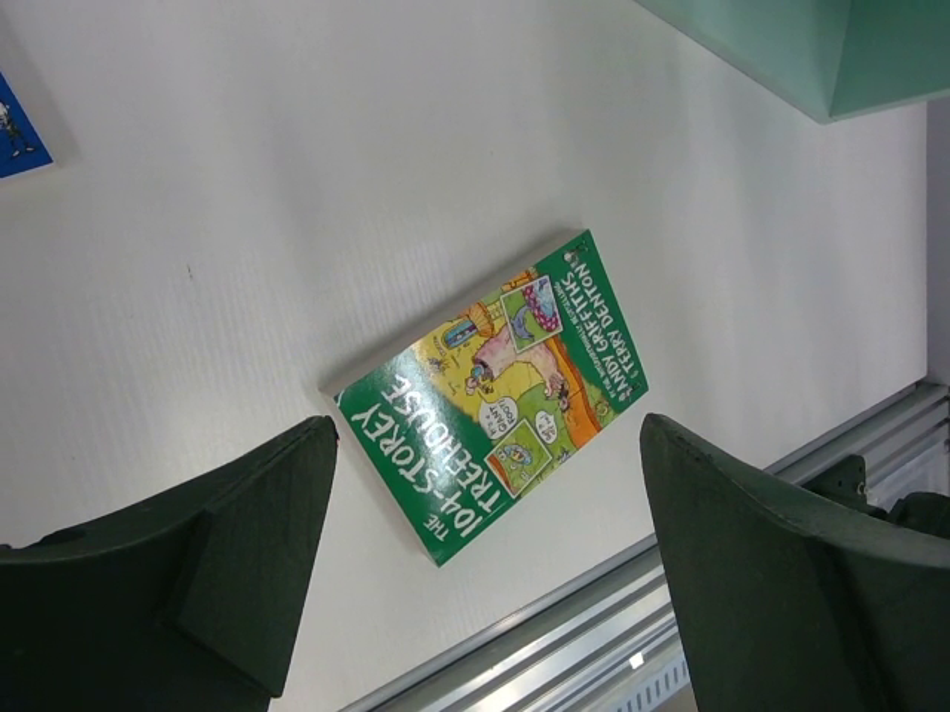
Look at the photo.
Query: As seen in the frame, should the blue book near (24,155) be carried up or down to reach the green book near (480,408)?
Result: down
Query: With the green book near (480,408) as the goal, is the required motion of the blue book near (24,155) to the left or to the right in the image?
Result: right
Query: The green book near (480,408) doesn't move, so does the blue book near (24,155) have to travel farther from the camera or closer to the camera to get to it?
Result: farther
